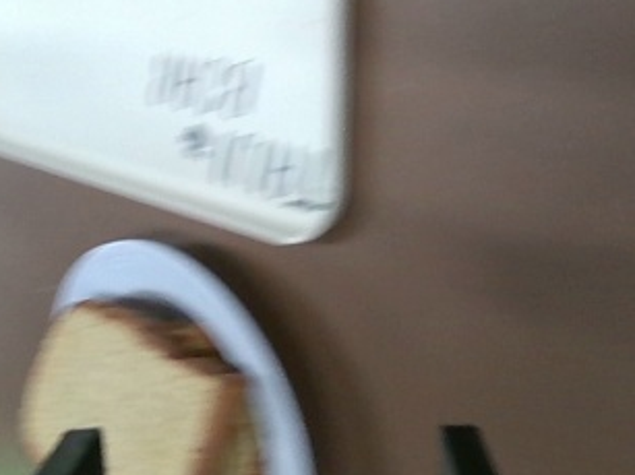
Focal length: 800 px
### Range to the spot at pixel (193, 279)? (in inches)
~16.5 in

### Would the spot at pixel (224, 106) be more than 32 in from the camera in this shot? Answer yes or no.
No

### Given 16 in, is the spot at pixel (621, 195) nearer the camera than that? Answer yes or no.
Yes

### How far is the spot at pixel (503, 155) from me, looking through this camera? (in inches)
~12.5 in

### Which one is deeper in the image, the spot at pixel (274, 277) or the spot at pixel (619, 157)?
The spot at pixel (274, 277)

